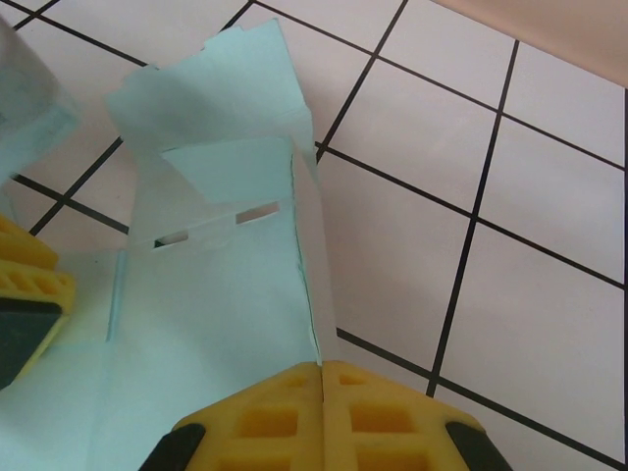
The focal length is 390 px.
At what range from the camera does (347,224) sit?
0.699 feet

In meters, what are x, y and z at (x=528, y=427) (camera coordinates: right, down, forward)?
(0.101, 0.088, 0.180)

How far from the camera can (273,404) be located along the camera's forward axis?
71 millimetres

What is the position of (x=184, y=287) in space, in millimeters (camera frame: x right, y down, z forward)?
(-58, 21, 174)

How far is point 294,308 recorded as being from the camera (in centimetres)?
16.6

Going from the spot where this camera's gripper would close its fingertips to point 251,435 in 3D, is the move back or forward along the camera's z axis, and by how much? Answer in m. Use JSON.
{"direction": "back", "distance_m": 0.021}

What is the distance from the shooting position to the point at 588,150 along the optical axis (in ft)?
0.912

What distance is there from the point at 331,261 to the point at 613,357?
0.526 feet

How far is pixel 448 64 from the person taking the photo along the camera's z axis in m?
0.293

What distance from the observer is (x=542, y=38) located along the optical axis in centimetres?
33.5

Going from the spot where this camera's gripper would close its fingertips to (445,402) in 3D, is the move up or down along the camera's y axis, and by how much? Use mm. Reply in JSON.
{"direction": "down", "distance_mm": 41}

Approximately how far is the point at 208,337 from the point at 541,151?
25.1 centimetres

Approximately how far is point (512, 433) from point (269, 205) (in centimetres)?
15.7

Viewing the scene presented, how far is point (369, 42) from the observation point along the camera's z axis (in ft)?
0.944

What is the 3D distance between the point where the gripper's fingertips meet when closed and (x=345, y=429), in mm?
32

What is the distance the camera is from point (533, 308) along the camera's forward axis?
0.689 feet

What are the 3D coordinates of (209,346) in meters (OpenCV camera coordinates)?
(-0.044, 0.045, 0.163)

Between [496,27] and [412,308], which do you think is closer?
[412,308]

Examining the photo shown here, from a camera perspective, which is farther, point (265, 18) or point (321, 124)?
point (265, 18)

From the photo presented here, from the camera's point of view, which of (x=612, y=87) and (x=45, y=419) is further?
(x=612, y=87)

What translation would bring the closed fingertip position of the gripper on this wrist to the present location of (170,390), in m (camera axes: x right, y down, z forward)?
(-0.060, 0.026, 0.062)

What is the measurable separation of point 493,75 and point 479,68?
1.2 centimetres

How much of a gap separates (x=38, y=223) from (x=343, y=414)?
0.598 ft

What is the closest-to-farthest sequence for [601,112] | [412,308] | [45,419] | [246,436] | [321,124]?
[246,436] → [45,419] → [412,308] → [321,124] → [601,112]

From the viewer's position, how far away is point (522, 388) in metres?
0.189

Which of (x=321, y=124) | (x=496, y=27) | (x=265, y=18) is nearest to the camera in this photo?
(x=321, y=124)

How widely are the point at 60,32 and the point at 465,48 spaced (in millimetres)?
288
